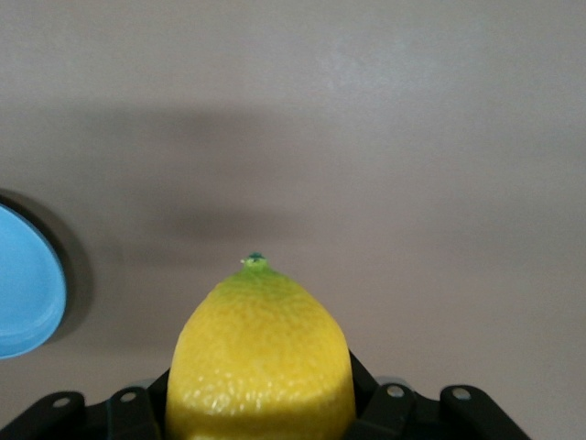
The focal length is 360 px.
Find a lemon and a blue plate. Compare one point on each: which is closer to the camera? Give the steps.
Lemon: at (261, 371), depth ≈ 9.4 cm
Blue plate: at (33, 289), depth ≈ 38.8 cm
Depths: 9.4 < 38.8
Closer: lemon
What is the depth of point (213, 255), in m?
0.390
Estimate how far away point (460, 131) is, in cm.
35.0
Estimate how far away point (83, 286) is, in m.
0.400
